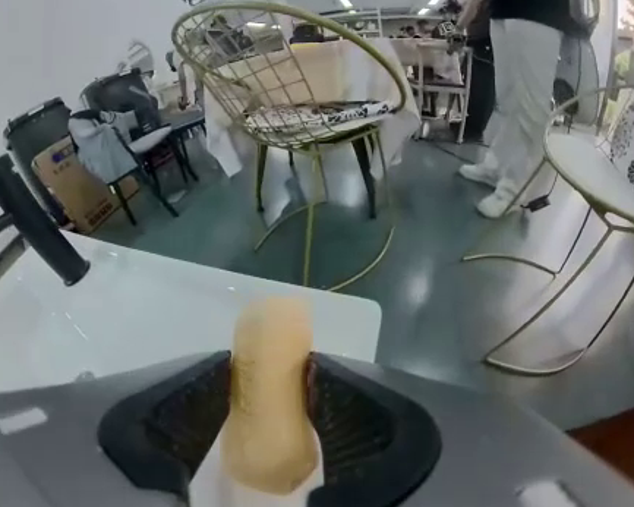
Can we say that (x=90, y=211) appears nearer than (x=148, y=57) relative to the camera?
Yes

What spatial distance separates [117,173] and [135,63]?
2.50 m

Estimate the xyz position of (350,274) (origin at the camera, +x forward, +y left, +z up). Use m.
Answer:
(0.761, -0.115, -0.072)

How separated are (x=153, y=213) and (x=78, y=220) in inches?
25.45

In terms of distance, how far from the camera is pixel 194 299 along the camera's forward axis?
16.0cm

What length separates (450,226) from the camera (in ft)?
2.89

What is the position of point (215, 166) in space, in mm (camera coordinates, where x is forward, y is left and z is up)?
(1522, 765, 684)

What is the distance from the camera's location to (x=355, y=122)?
396 mm

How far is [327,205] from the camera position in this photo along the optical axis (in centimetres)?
102.7

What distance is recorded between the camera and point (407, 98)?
0.51 m

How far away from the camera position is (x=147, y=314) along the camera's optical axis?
15.6 centimetres

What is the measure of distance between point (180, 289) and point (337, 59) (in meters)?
0.68

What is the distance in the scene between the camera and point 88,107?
113.3 centimetres

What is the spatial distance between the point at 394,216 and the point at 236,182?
960 millimetres

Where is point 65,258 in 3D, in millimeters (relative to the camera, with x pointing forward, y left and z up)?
(161, 295, -9)

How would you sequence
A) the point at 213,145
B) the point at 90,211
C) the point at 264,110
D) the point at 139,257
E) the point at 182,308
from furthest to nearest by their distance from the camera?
the point at 90,211 > the point at 213,145 > the point at 264,110 > the point at 139,257 > the point at 182,308

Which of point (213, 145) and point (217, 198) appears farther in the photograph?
point (217, 198)

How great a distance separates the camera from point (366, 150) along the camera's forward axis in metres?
0.79

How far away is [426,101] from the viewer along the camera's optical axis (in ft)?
6.26

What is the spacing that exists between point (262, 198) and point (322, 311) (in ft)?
3.58

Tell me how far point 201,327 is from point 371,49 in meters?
0.41

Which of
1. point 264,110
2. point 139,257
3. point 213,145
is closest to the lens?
point 139,257

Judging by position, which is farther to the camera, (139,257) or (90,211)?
(90,211)
